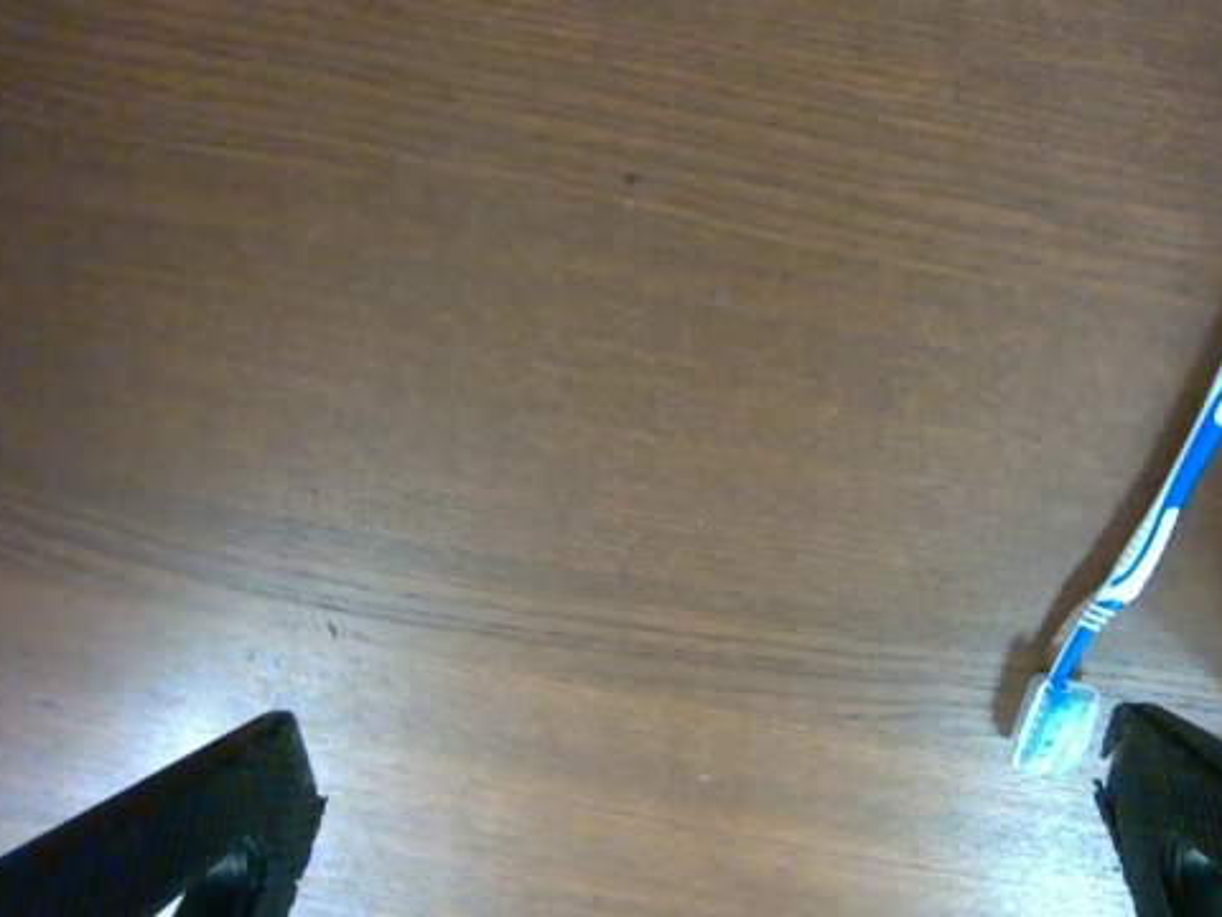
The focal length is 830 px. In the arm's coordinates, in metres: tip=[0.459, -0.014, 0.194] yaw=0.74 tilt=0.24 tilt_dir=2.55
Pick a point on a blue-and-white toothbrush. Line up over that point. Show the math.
Blue-and-white toothbrush: pixel (1057, 717)
Where the gripper would land: (750, 432)
Gap right in the image ≈ 0.116 m
Gap up in the image ≈ -0.102 m
Image right, in the arm's axes = (cos(yaw), sin(yaw)) = (cos(0.74), sin(0.74)) = (0.738, 0.674)
Image up, in the arm's axes = (-sin(yaw), cos(yaw)) = (-0.674, 0.738)
Move = gap right × image right + gap up × image up = 0.116 × (0.738, 0.674) + (-0.102) × (-0.674, 0.738) = (0.154, 0.003) m
Goal = tip + move = (0.459, -0.014) + (0.154, 0.003) = (0.613, -0.011) m
Distance to move = √(0.154² + 0.003²) = 0.154 m
Lined up already (within 0.02 m)? 0.154 ≥ 0.02, so no
